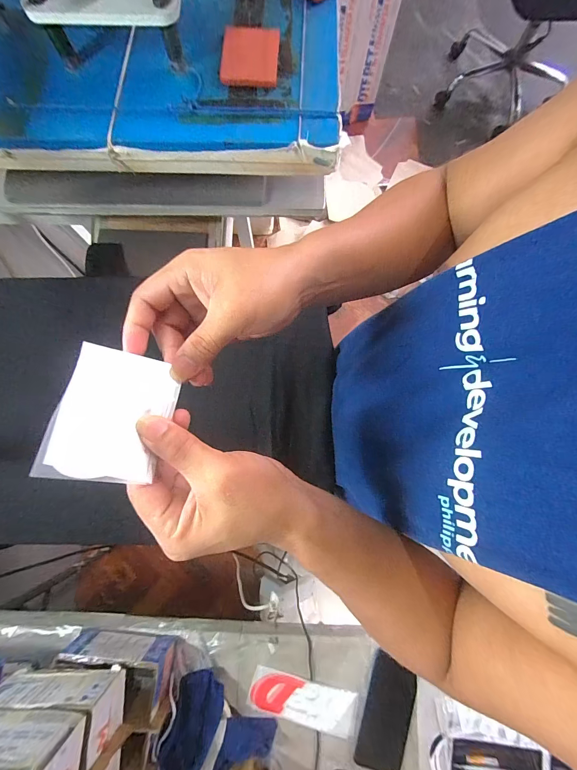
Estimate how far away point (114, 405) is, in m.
0.19
